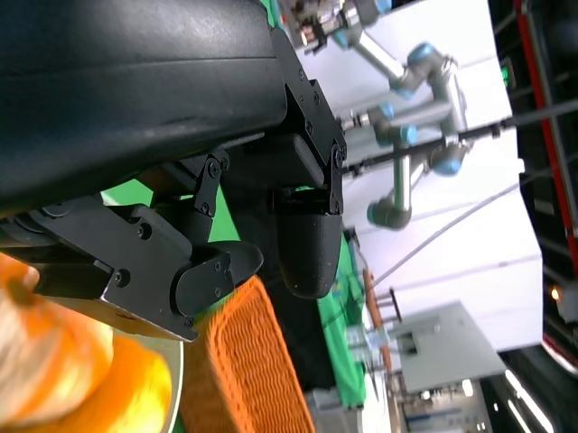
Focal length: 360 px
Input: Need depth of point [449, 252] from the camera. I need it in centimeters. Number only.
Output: 198.0
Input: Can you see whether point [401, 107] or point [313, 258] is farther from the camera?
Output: point [401, 107]
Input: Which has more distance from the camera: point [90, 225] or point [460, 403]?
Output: point [460, 403]
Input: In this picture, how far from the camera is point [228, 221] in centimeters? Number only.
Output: 66.4
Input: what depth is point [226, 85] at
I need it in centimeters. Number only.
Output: 7.6
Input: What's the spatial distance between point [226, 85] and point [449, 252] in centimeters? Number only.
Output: 211.1
